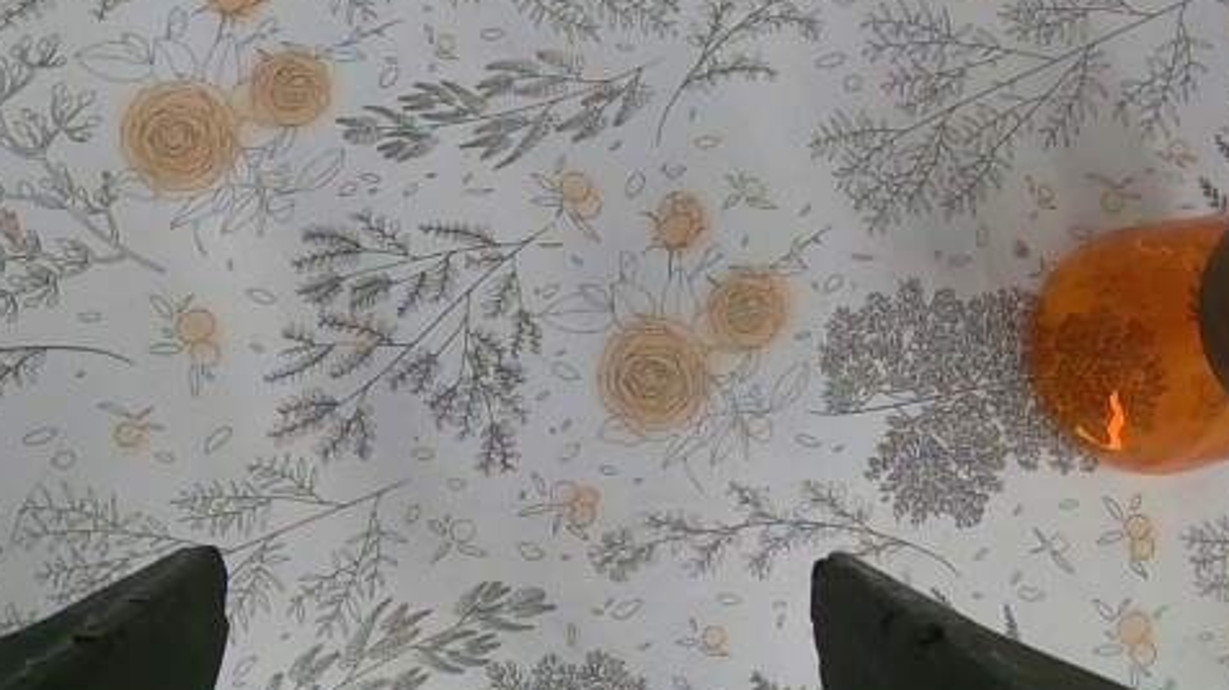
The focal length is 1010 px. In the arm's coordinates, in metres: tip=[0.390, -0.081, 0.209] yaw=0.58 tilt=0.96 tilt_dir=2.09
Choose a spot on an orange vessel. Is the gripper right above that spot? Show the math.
Orange vessel: pixel (1188, 347)
Going straight down, the gripper lands at: (469, 553)
Offset right in the picture: about 0.210 m
Offset up in the picture: about 0.063 m
Picture right, in the arm's axes = (cos(yaw), sin(yaw)) = (cos(0.58), sin(0.58)) = (0.836, 0.548)
Picture up, in the arm's axes = (-sin(yaw), cos(yaw)) = (-0.548, 0.836)
Move = offset right * picture right + offset up * picture up = 0.210 * (0.836, 0.548) + 0.063 * (-0.548, 0.836) = (0.141, 0.168) m
Target = tip + move = (0.390, -0.081) + (0.141, 0.168) = (0.531, 0.087) m
Distance to move = sqrt(0.141^2 + 0.168^2) = 0.219 m
Lined up (within 0.02 m)? 0.219 >= 0.02, so no
